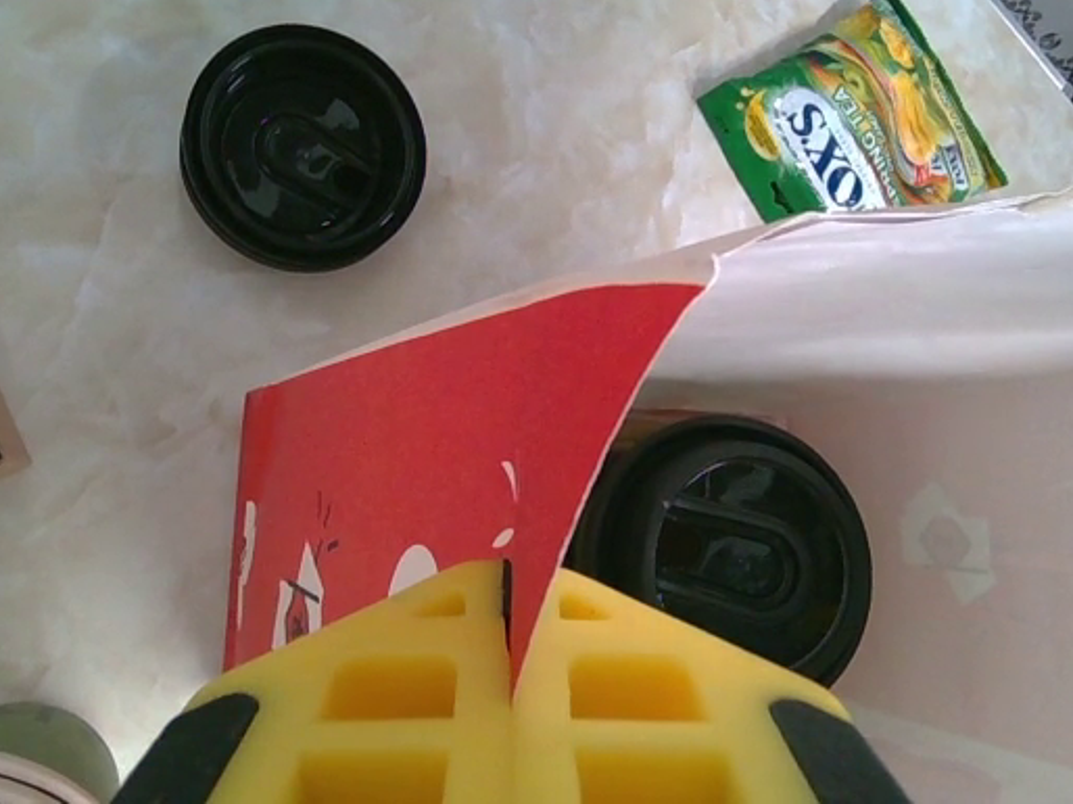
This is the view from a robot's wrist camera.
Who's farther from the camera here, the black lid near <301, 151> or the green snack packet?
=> The green snack packet
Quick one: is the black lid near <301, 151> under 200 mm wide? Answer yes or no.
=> Yes
